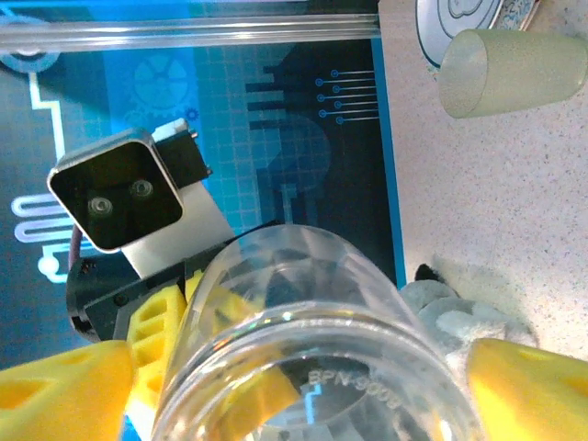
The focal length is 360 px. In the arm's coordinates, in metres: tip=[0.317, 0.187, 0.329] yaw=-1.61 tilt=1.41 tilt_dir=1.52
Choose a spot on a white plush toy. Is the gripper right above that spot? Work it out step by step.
White plush toy: pixel (456, 321)
Going straight down, the gripper lands: right of the picture
Gap right in the picture ≈ -0.250 m
Gap up in the picture ≈ -0.234 m
Picture right, in the arm's axes = (cos(yaw), sin(yaw)) = (cos(-1.61), sin(-1.61)) = (-0.039, -0.999)
Picture up, in the arm's axes = (-sin(yaw), cos(yaw)) = (0.999, -0.039)
Move = gap right × picture right + gap up × picture up = -0.250 × (-0.039, -0.999) + (-0.234) × (0.999, -0.039) = (-0.224, 0.259) m
New position = tip + move = (0.317, 0.187) + (-0.224, 0.259) = (0.093, 0.446) m
Distance to move = √((-0.224)² + 0.259²) = 0.342 m
Lined up (within 0.02 m)? 0.342 ≥ 0.02, so no
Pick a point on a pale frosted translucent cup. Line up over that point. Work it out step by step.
Pale frosted translucent cup: pixel (497, 73)
Going straight down, the gripper lands: right of the picture
Gap right in the picture ≈ -0.234 m
Gap up in the picture ≈ 0.055 m
Picture right, in the arm's axes = (cos(yaw), sin(yaw)) = (cos(-1.61), sin(-1.61)) = (-0.039, -0.999)
Picture up, in the arm's axes = (-sin(yaw), cos(yaw)) = (0.999, -0.039)
Move = gap right × picture right + gap up × picture up = -0.234 × (-0.039, -0.999) + 0.055 × (0.999, -0.039) = (0.064, 0.232) m
New position = tip + move = (0.317, 0.187) + (0.064, 0.232) = (0.381, 0.419) m
Distance to move = √(0.064² + 0.232²) = 0.241 m
Lined up already (within 0.02 m)? 0.241 ≥ 0.02, so no
